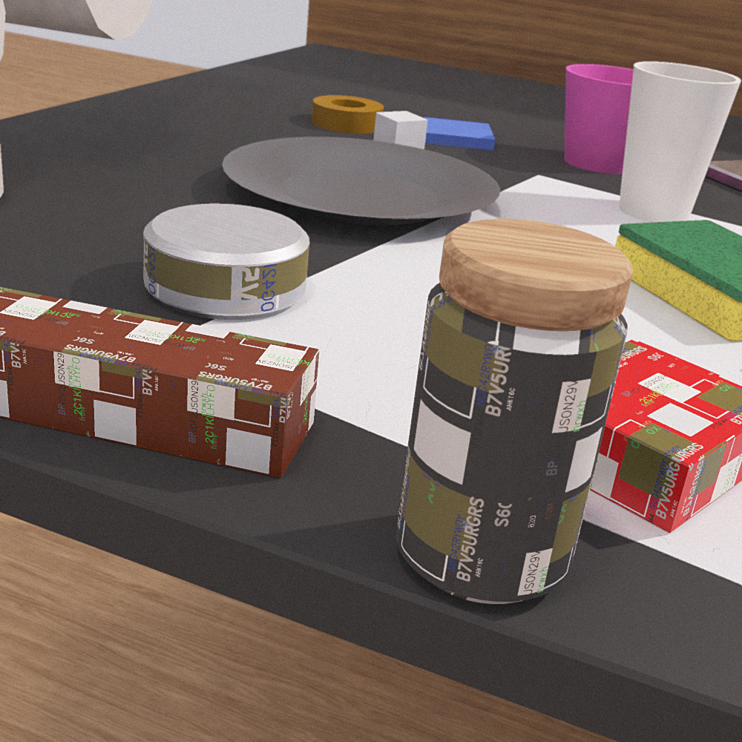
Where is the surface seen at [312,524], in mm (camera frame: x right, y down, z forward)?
(-21, 54, 348)

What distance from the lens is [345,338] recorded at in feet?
1.599

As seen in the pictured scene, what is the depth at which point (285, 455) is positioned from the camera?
37.1cm

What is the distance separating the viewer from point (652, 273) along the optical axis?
581 mm

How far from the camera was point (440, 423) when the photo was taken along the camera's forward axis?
0.296 meters

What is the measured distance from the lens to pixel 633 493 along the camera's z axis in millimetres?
371

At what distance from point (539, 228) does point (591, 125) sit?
1.791 ft

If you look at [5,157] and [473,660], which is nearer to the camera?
[473,660]

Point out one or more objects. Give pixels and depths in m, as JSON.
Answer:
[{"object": "cup", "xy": [596, 116], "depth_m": 0.806}]

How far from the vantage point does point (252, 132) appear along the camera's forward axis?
32.85 inches

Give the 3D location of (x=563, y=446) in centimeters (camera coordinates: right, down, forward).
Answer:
(5.6, 2.2, 28.9)

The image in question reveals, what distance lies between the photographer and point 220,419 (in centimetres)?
36.6

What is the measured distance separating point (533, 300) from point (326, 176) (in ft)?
1.562

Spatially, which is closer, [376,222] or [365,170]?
[376,222]

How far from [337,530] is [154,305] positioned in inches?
8.02

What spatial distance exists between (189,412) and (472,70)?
0.952 m

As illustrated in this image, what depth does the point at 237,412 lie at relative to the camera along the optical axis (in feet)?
1.192

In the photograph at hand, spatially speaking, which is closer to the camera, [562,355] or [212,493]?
[562,355]
